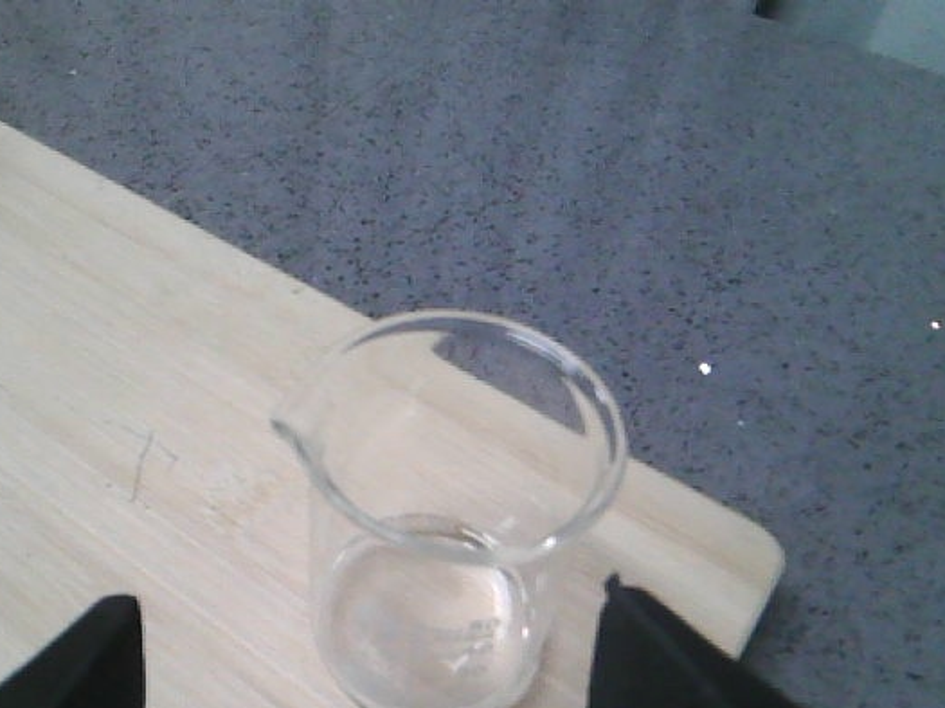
> What lateral offset separates the cutting board at <45, 370> from the gripper's fingertips, in mm?
81mm left
> With 200mm more along my pointing direction, would I still be short of the cutting board at <45, 370>? Write 1 for yes and 0 for no.
0
